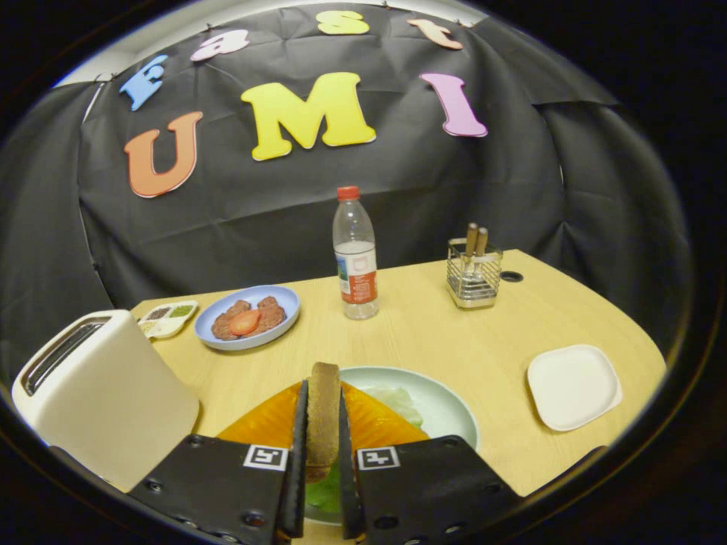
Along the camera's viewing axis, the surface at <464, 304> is 0.387 metres out.
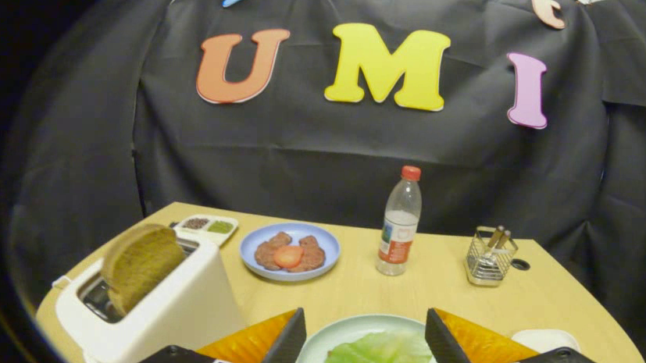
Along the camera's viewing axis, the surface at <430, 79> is 0.647 metres out.
